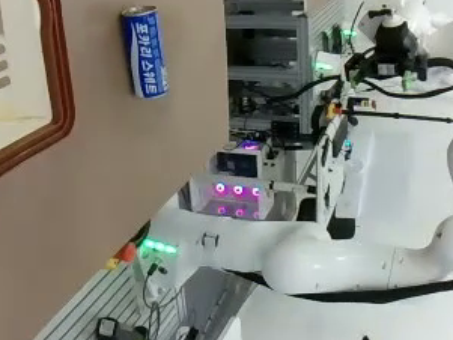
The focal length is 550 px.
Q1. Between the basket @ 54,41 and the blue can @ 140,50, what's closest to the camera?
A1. The basket.

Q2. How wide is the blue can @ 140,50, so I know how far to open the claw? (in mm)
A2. 56 mm.

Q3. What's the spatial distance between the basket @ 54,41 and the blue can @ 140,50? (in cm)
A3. 44.5 cm.

